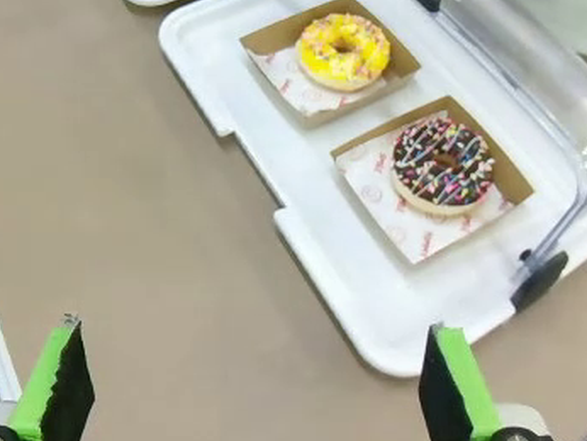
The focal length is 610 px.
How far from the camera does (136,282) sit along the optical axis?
0.52m

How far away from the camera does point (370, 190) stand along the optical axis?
55.5 cm

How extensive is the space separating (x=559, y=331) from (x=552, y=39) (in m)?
0.25

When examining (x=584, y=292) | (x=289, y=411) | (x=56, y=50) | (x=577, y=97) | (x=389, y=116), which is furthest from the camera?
(x=56, y=50)

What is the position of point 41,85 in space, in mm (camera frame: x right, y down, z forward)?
(-274, -146, 623)

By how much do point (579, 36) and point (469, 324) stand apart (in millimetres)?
583

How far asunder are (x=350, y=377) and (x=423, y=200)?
16.1 centimetres

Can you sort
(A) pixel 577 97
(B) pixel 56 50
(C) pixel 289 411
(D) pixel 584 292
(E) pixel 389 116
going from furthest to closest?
1. (B) pixel 56 50
2. (E) pixel 389 116
3. (D) pixel 584 292
4. (C) pixel 289 411
5. (A) pixel 577 97

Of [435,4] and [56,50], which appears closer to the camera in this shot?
[435,4]

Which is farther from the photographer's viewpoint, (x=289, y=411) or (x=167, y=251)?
(x=167, y=251)

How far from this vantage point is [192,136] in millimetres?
593

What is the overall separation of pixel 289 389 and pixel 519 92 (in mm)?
280

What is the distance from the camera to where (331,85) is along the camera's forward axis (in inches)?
23.55

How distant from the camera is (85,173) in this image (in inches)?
22.48

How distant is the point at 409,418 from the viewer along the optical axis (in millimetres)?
468

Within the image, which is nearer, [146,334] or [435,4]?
[435,4]

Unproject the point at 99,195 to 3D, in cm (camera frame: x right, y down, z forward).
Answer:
(-18.2, -2.2, 55.9)

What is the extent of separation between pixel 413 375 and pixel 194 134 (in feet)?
1.01

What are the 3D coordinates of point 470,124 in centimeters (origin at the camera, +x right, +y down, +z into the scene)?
(16.9, -8.8, 56.3)

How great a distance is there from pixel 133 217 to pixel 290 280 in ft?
0.51

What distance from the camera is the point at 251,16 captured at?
0.66 meters

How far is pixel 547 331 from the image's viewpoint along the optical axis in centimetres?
50.6

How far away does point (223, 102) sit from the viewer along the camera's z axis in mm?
600
